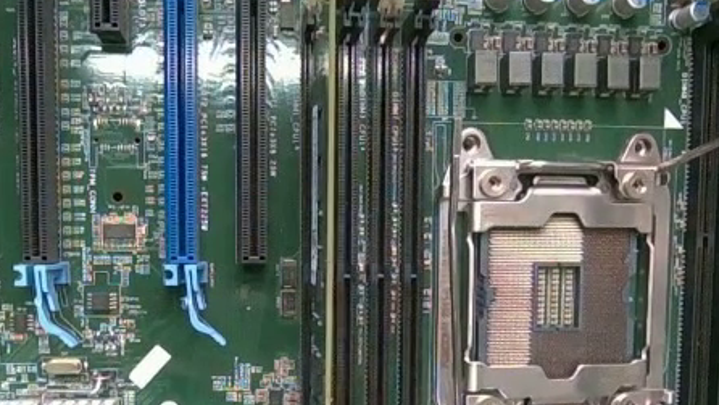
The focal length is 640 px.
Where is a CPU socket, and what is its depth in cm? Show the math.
Position in the image: (552, 249)
Edges: (434, 293), (668, 293)
Span in the image = 668 − 434 = 234 px
True span ≈ 7.7 cm
Depth = focal length × true span / span in the image = 640 × 7.7 / 234 = 21.1 cm
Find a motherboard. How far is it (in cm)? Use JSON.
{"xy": [294, 197], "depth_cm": 19.2}
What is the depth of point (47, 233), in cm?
18.3
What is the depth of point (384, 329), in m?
0.195
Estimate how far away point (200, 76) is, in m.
0.187
